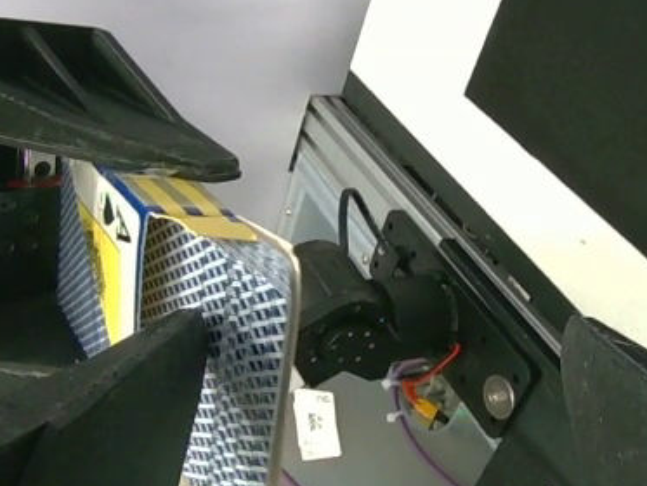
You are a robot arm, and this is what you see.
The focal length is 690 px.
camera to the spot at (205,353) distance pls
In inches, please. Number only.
5.9

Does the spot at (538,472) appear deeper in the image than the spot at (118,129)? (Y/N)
Y.

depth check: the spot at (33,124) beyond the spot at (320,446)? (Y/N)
N.

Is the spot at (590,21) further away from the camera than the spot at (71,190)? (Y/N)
Y.

